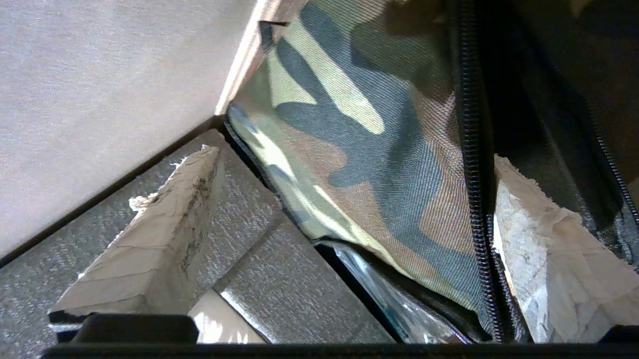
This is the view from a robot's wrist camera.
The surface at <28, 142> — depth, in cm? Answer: ~27.4 centimeters
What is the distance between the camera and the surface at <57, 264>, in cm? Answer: ~54.3 centimeters
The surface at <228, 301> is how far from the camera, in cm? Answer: ~65.4 centimeters
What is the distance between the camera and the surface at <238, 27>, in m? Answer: ~0.371 meters
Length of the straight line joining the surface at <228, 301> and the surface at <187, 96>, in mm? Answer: ~418 millimeters
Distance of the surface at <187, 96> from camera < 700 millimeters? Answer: Yes
